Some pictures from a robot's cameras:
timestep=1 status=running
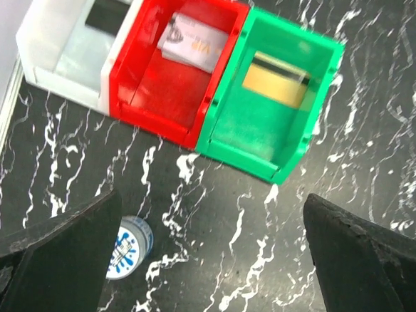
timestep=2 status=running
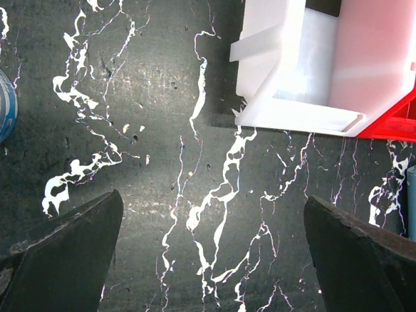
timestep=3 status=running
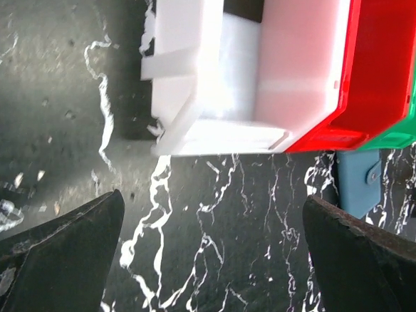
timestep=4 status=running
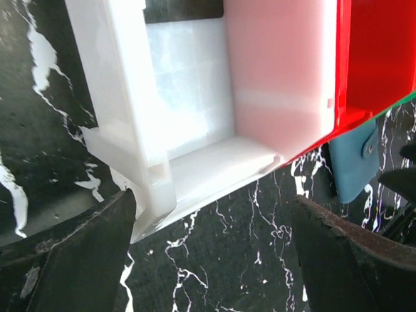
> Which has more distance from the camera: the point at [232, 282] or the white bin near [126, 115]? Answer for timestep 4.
the point at [232, 282]
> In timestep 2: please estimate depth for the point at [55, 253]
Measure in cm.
around 9.0 centimeters
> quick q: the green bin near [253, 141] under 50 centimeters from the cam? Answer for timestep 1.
yep
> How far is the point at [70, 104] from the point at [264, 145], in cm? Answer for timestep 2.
around 16.0 centimeters
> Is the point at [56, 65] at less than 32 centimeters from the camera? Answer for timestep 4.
yep
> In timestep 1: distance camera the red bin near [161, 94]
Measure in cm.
around 43.4 centimeters
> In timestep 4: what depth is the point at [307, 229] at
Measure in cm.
around 12.1 centimeters
